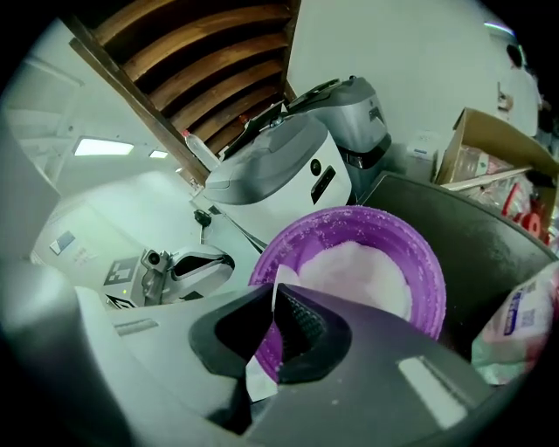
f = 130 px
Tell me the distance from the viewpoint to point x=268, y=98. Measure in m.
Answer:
1.223 m.
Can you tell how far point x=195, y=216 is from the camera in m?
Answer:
3.402 m.
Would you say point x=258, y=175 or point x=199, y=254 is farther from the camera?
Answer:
Point x=258, y=175.
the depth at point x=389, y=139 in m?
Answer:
0.699 m.
